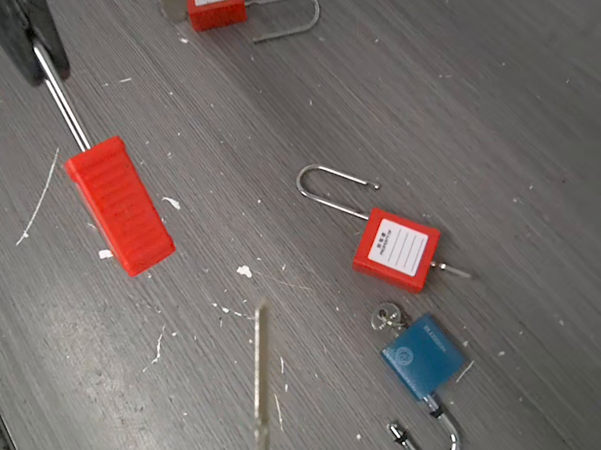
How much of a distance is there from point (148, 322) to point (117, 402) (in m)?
0.053

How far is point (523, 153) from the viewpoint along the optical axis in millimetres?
324

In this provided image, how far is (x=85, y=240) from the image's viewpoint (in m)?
0.318

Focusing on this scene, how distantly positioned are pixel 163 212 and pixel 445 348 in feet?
0.697

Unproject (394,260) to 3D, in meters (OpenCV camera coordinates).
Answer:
(0.057, 0.022, 0.283)

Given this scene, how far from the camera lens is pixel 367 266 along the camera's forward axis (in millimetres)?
285

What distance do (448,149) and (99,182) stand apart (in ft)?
0.828

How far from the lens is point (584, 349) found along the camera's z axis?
283mm

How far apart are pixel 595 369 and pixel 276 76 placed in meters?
0.285

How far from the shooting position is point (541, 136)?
0.327m

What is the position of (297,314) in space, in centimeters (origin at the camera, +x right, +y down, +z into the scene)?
(-0.4, 5.7, 29.6)

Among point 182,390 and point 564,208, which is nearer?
point 182,390

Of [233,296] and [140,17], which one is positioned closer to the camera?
[233,296]

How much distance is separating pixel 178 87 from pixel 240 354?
20.6cm

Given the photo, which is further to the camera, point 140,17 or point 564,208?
point 140,17

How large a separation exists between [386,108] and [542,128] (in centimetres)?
10.8

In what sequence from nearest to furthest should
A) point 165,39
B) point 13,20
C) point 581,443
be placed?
point 13,20, point 581,443, point 165,39

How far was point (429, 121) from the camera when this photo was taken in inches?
13.16

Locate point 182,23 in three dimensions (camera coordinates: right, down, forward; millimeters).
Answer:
(-103, -160, 373)

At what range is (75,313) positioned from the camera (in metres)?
0.302

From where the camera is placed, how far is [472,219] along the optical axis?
31.1 cm

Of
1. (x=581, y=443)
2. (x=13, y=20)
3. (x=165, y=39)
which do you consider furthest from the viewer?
(x=165, y=39)

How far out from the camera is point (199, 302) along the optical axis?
300 mm
